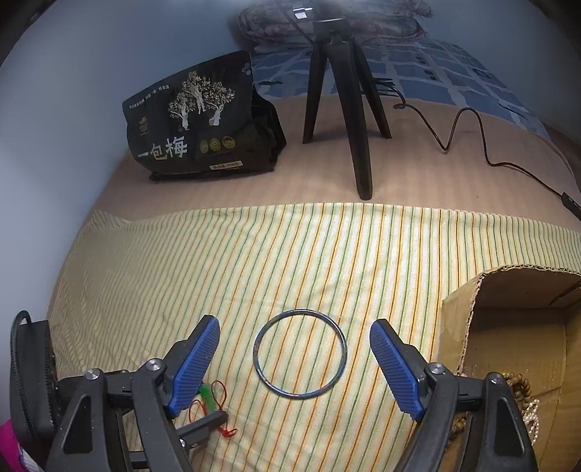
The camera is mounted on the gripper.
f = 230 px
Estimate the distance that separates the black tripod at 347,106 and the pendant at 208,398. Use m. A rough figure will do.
Approximately 0.28 m.
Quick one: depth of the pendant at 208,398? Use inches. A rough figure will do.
Approximately 6 in.
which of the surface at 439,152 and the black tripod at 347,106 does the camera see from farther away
The surface at 439,152.
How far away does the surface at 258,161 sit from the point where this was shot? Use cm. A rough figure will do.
Approximately 27 cm.
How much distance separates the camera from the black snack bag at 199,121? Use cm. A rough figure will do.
Approximately 24 cm.
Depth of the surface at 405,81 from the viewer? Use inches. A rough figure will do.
Approximately 15 in.
